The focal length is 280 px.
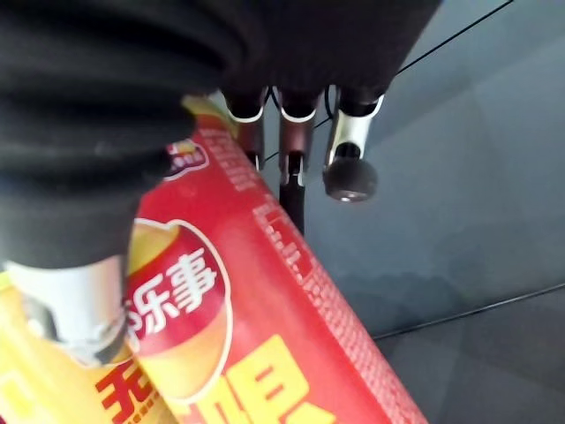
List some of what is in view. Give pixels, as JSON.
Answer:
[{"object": "red can", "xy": [265, 335]}]

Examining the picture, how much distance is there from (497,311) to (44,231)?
41.5cm

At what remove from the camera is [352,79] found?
0.248ft

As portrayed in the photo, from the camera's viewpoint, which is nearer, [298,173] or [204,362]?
[204,362]

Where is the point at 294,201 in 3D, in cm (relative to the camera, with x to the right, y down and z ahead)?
(1.4, -1.3, 15.3)

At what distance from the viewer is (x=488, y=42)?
10.57 inches

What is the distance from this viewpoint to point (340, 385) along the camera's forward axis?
3.25 inches

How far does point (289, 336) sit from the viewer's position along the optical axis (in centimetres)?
8.2

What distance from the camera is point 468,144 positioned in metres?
0.30

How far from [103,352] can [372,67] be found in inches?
4.03

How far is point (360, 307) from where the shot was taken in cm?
41.6

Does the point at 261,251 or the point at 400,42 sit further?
the point at 261,251

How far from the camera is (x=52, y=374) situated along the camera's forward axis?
0.497 ft

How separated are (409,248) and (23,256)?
15.11 inches

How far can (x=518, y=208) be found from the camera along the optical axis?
0.30m

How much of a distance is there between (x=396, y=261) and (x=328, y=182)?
293 millimetres

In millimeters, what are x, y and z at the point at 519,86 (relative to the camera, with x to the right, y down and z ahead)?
(244, -136, 269)

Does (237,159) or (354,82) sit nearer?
(354,82)
